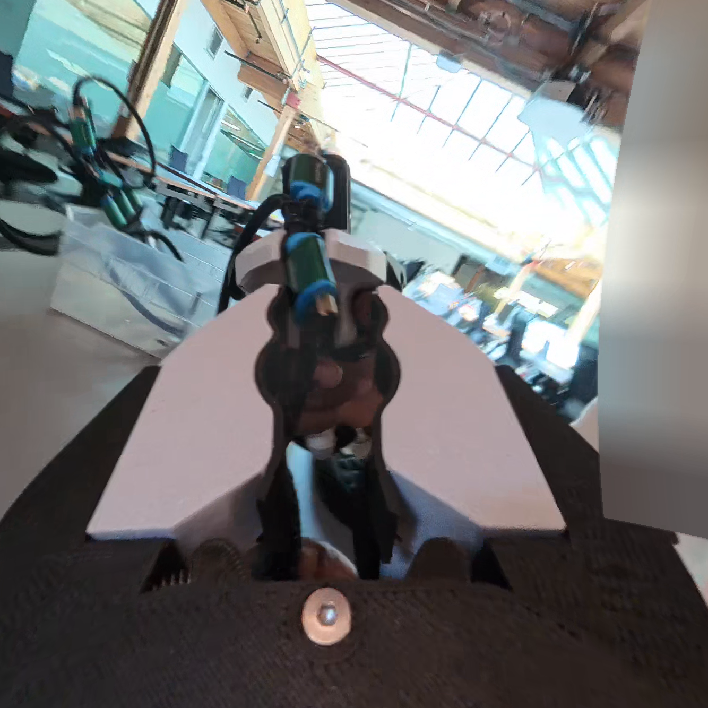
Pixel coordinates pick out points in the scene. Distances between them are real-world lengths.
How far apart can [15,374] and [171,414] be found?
0.295 m

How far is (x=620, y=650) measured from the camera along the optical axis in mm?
54

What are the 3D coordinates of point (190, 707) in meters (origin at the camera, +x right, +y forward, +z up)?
(-0.017, 0.045, -0.035)

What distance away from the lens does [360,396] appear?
0.796ft

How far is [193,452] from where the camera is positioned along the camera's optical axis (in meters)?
0.074

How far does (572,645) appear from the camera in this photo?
51 mm

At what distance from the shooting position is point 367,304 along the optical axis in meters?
0.175

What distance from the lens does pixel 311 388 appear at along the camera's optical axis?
0.221 m

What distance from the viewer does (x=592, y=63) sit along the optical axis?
342.7cm

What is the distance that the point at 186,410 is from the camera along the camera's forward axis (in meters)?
0.082

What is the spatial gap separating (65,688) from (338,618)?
0.029 meters

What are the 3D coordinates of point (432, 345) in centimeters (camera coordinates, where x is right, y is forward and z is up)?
(1.8, 10.1, 0.3)

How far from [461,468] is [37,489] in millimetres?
68

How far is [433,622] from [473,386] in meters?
0.048

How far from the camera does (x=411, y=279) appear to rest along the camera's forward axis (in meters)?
2.582

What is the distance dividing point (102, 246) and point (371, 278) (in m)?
0.331

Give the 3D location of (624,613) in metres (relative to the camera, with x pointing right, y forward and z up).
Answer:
(0.033, 0.057, -0.032)
